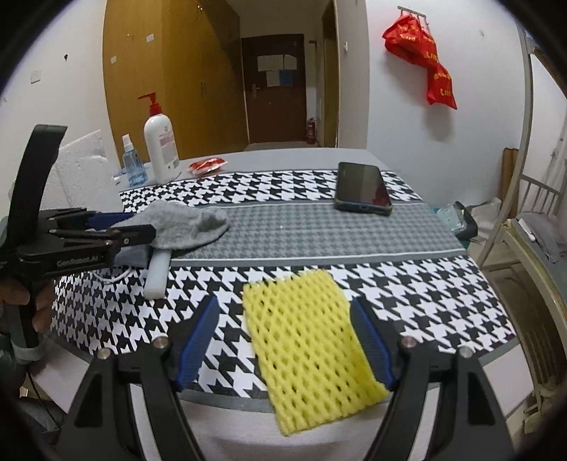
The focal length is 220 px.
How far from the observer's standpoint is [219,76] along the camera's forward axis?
1.92 m

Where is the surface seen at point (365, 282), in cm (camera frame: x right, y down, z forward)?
(7.0, 3.6, 17.6)

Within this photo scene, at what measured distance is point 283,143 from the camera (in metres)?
3.50

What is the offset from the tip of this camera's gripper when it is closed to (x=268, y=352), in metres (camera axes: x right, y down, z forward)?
(-0.011, 0.034, -0.005)

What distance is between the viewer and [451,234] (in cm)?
22.1

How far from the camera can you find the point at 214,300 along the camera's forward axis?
11.2 cm

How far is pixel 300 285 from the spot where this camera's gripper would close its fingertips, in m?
0.04

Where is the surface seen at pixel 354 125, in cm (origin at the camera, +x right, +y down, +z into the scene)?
(50.8, -83.1, 134.3)

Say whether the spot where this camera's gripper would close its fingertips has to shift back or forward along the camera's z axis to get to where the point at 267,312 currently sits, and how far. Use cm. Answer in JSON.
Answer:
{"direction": "forward", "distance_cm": 1.9}

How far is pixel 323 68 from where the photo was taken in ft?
6.85

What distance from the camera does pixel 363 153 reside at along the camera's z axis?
0.47 metres

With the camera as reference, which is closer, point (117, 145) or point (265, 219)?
point (265, 219)

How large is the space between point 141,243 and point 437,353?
0.23 meters

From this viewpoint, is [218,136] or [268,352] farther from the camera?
[218,136]

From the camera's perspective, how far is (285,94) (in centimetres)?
308.9

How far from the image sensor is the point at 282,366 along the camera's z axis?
11.6 centimetres

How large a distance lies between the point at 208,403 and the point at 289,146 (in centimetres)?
364.8

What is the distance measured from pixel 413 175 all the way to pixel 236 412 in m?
1.56

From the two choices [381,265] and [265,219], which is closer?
[381,265]

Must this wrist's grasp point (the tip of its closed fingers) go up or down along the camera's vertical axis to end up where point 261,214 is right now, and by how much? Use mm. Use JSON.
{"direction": "up", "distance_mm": 71}

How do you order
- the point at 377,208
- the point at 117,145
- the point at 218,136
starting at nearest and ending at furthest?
the point at 377,208
the point at 117,145
the point at 218,136

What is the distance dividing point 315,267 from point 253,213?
11.9cm

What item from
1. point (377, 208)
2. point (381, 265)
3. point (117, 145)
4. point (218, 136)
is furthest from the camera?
point (218, 136)

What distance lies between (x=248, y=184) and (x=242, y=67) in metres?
3.79

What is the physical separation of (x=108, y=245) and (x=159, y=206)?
10.5 centimetres

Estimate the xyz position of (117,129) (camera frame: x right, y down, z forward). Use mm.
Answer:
(-1299, -876, 1149)

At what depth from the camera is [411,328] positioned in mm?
135
